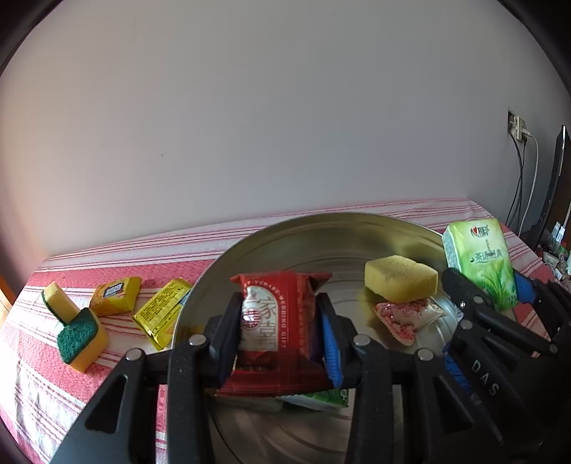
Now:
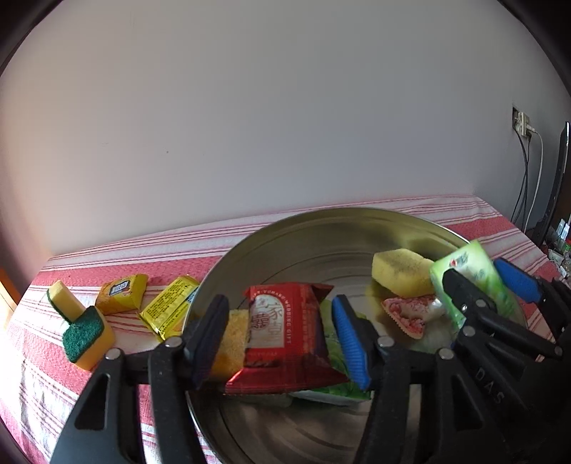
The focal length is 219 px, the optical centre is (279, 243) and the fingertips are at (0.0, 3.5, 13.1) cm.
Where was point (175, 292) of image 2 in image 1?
[168, 295]
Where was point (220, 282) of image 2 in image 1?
[212, 285]
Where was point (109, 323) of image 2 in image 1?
[102, 324]
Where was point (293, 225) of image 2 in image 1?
[287, 229]
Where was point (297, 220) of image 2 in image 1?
[291, 224]
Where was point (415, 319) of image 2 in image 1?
[407, 325]
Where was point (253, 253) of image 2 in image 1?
[247, 256]
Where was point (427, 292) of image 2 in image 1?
[420, 297]
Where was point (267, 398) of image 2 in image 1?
[256, 403]
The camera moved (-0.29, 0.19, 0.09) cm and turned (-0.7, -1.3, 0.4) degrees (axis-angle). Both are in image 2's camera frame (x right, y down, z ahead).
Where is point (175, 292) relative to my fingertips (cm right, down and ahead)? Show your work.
Same point in image 1: (168, 295)
Lens distortion: too large to triangulate
Depth ~ 21.0 cm
Right of the camera ~ -11.1 cm
Down from the camera ~ 5.2 cm
Offset = (right, down, depth) - fingertips = (-11.1, 5.2, 21.0) - (0.0, 3.5, 13.1) = (-11.1, 1.7, 7.9) cm
Between the fingers? no
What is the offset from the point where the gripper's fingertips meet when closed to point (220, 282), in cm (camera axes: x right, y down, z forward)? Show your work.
Same point in image 1: (212, 285)
Lens distortion: small
Corrected for the turn = (212, 285) rotated by (0.7, 1.3, -0.4) degrees = (218, 282)
Disparity in x = 218 - 220 = -2 px, too small to triangulate
Depth ~ 17.2 cm
Right of the camera ~ -4.8 cm
Down from the camera ~ 3.2 cm
Offset = (right, down, depth) - fingertips = (-4.8, 3.2, 17.2) - (0.0, 3.5, 13.1) = (-4.8, -0.3, 4.1) cm
Between the fingers? no
